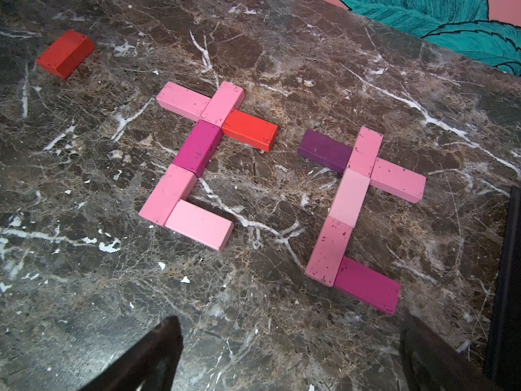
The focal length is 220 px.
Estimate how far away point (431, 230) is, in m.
0.249
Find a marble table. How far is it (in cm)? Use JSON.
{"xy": [80, 298], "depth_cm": 20.4}
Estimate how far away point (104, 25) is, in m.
0.317
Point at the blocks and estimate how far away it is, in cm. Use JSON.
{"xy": [199, 225], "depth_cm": 22.0}
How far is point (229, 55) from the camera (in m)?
0.314
